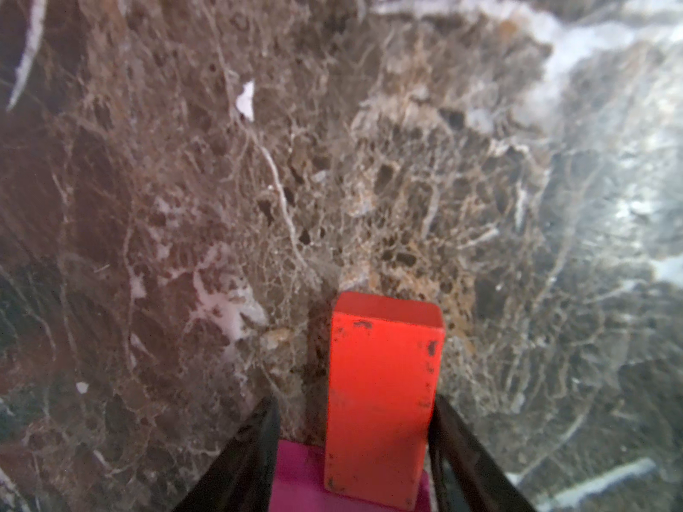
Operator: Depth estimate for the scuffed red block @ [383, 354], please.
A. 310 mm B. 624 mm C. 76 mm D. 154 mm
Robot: C.
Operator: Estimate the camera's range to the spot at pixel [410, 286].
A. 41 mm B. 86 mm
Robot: B.
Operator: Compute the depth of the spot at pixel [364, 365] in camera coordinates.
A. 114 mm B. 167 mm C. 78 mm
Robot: C.
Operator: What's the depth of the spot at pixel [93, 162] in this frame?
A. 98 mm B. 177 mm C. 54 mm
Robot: A.
